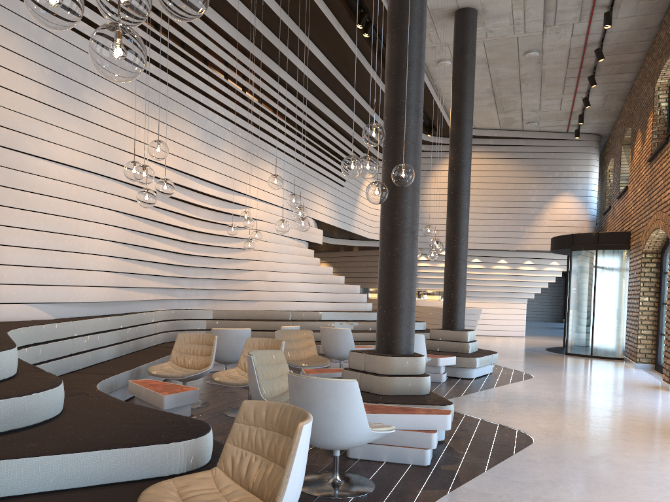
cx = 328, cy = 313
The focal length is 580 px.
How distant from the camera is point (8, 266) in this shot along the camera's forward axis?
17.7ft

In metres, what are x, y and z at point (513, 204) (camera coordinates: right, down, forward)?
(5.50, -3.25, 17.16)

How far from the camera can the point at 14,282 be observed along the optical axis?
5.46 m

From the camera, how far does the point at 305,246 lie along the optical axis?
481 inches

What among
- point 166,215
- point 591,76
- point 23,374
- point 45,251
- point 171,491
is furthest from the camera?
point 591,76

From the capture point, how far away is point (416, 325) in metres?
11.6

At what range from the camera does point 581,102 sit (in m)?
14.2

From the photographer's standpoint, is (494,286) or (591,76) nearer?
(591,76)

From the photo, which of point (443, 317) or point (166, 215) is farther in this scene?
point (443, 317)

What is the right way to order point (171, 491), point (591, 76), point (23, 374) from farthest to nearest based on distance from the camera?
1. point (591, 76)
2. point (23, 374)
3. point (171, 491)

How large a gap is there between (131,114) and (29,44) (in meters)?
1.51

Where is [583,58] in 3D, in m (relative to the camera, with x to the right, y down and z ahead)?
(5.15, -5.14, 11.62)

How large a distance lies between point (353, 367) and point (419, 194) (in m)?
1.78

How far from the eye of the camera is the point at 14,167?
17.8ft

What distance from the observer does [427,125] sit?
16394 mm

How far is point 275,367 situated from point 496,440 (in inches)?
82.6

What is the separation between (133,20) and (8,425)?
78.4 inches

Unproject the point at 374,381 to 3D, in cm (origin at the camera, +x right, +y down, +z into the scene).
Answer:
(43, 63, 531)

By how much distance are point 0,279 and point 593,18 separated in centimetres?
1011

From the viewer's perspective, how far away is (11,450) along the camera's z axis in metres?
2.52

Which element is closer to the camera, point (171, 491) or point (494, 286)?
point (171, 491)

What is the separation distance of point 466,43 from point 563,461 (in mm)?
7457

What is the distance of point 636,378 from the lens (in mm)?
9649
